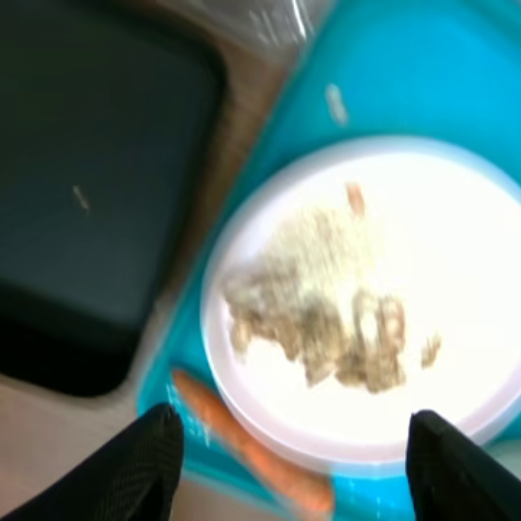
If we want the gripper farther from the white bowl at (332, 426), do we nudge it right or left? Left
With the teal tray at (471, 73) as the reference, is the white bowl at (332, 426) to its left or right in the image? Left
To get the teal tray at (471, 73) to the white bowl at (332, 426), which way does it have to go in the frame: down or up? Down
